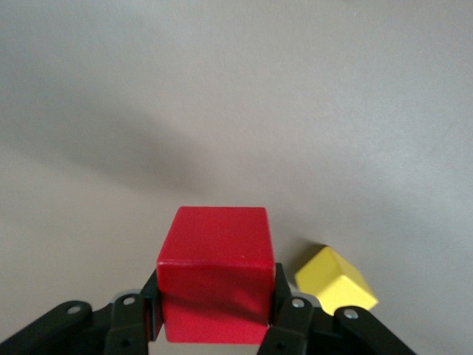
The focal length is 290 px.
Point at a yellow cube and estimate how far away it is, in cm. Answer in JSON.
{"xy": [337, 280], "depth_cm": 25.6}
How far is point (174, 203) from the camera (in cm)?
28.8
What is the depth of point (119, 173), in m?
0.278
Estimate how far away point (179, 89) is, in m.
0.254
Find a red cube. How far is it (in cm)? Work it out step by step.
Pixel: (215, 274)
Edges: (157, 275), (274, 275)
Span in the image = 274 - 157 = 117 px
Actual span ≈ 4.9 cm
Depth = focal length · actual span / span in the image = 290 · 4.9 / 117 = 12.1 cm
